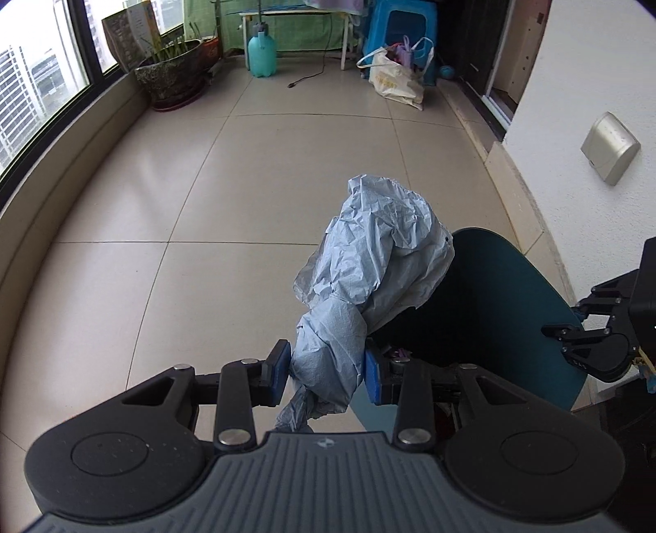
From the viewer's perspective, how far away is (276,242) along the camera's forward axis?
25.32 inches

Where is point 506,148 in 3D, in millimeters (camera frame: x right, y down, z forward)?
(515, -354, 720)

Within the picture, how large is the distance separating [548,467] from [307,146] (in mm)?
898

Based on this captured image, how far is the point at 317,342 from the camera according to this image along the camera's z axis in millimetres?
119

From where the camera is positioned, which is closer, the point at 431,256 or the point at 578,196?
the point at 431,256

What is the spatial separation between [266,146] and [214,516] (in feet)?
2.997

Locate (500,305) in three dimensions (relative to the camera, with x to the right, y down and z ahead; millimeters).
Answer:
(218, 43, 342)

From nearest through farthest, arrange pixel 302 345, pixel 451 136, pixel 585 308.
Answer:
1. pixel 302 345
2. pixel 585 308
3. pixel 451 136

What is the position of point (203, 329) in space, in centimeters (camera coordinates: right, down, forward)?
(-23.1, 10.7, 53.0)

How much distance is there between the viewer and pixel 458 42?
38.67 inches

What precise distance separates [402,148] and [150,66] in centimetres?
99.0

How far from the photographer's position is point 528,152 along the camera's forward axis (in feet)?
2.024

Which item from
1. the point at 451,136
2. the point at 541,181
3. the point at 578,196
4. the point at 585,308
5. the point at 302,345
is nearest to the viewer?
the point at 302,345

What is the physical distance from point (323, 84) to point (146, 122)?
0.740 m

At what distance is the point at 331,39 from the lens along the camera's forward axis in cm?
121.7

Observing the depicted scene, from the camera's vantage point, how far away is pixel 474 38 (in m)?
0.907

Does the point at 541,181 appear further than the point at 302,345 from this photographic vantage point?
Yes

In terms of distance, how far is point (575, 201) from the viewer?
0.464 metres

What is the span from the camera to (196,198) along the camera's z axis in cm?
71.5

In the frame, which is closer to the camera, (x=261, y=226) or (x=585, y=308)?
(x=585, y=308)

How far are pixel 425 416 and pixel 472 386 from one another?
0.072 ft

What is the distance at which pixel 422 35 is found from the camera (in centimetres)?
96.8

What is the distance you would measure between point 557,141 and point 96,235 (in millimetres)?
1161
